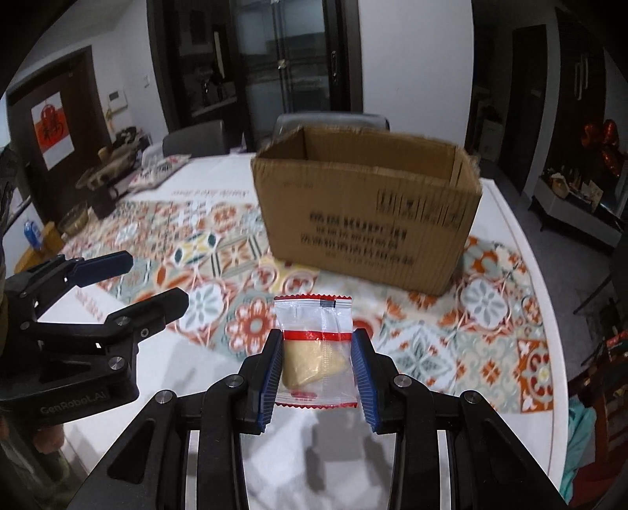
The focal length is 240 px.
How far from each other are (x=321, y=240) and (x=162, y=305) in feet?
0.645

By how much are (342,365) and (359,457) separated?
134 millimetres

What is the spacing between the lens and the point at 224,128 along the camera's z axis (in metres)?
0.783

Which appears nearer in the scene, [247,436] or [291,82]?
[247,436]

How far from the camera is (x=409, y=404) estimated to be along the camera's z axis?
0.060 metres

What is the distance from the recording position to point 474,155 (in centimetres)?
110.9

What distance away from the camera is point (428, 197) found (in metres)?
0.185

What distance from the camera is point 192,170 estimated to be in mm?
667

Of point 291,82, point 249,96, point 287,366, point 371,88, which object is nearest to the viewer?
point 287,366

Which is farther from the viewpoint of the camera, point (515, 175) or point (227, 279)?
point (515, 175)

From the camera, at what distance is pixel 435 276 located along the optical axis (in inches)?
9.78

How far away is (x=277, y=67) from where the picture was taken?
1.093 m

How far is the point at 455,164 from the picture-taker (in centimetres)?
26.3

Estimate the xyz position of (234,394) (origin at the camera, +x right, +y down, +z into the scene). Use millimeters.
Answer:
(-26, 38, 65)

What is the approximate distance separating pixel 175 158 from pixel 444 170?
833 millimetres

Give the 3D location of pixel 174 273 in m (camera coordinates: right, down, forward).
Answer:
(-0.228, 0.005, 0.340)

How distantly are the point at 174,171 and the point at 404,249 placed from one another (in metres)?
0.827

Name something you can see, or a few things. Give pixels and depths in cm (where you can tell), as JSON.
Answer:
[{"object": "mug", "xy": [103, 204]}, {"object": "open cardboard box", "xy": [365, 220], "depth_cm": 23.1}, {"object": "clear snack packet", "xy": [312, 345]}]
